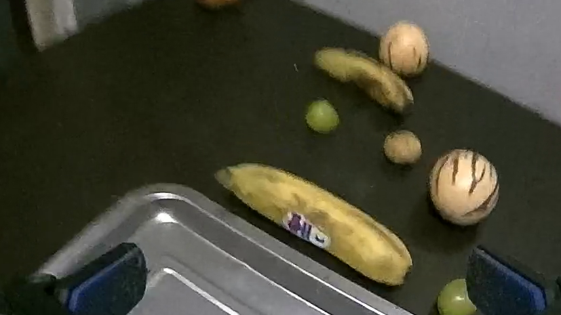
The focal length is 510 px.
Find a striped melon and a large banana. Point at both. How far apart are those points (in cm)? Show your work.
Striped melon: at (465, 186), depth ≈ 33.3 cm
Large banana: at (315, 220), depth ≈ 32.3 cm
Gap in the image plane ≈ 10.4 cm
Depth gap = 33.3 − 32.3 = 1.0 cm
Total distance = √(gap in the image plane² + depth gap²) = √(10.4² + 1.0²) = 10.4 cm
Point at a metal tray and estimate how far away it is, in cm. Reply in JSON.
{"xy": [193, 281], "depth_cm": 30.5}
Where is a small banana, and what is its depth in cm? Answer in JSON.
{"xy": [364, 76], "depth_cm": 45.3}
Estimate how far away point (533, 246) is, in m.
0.354
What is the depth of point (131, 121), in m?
0.409
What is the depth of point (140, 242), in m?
0.322
